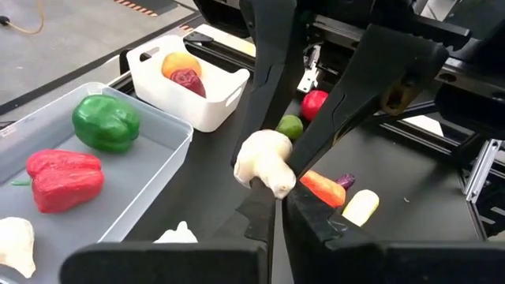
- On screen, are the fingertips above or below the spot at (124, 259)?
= Above
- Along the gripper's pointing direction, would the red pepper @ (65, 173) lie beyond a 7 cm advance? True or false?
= True
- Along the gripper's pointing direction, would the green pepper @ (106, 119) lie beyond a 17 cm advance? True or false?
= True
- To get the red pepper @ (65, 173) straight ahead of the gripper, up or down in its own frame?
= down
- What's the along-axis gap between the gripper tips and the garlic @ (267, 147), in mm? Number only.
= 5
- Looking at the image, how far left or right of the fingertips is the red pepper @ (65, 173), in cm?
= left: 23.0
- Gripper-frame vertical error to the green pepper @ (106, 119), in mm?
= down: 32
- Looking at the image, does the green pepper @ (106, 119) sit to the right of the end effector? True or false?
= False
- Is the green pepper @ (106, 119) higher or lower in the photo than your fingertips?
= Higher
